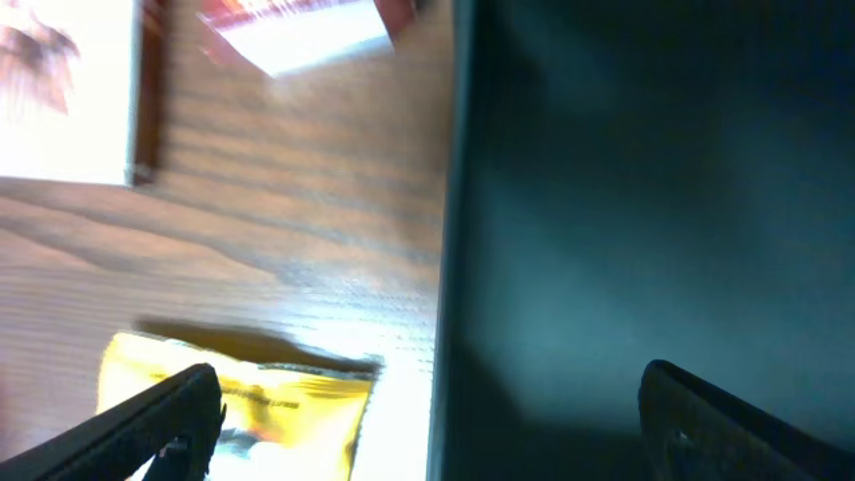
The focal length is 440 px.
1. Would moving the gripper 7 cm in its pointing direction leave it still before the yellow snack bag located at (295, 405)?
no
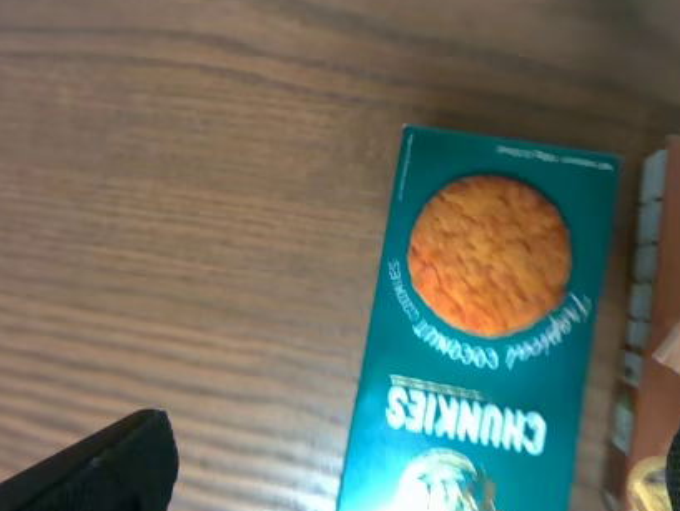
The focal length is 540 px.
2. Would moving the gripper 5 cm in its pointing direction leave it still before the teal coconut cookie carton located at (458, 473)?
yes
